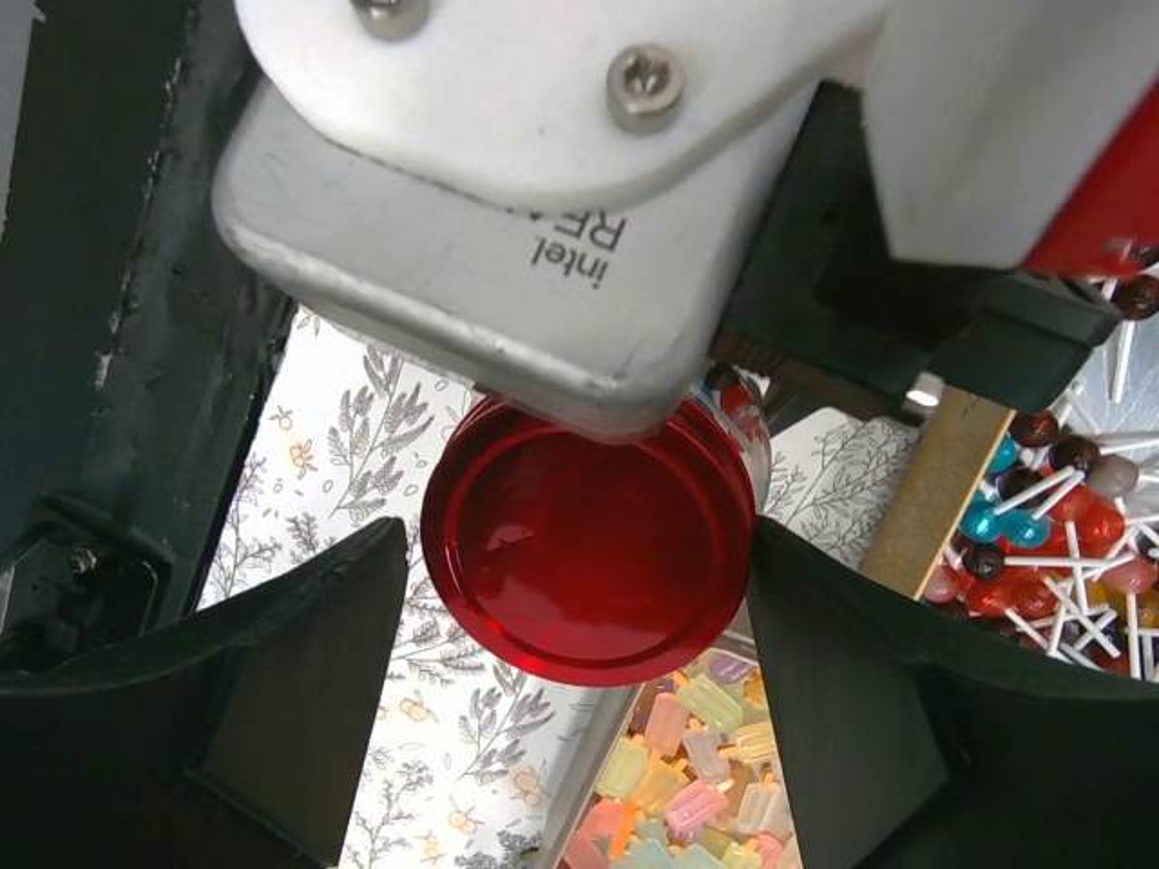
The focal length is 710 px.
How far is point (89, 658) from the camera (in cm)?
7.7
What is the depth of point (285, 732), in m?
0.09
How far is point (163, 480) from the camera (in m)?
0.31
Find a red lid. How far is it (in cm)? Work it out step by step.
Location: (589, 560)
Edges: (422, 543), (750, 543)
Span in pixels = 750 - 422 = 328 px
True span ≈ 6.1 cm
Depth = focal length × true span / span in pixels = 710 × 6.1 / 328 = 13.2 cm
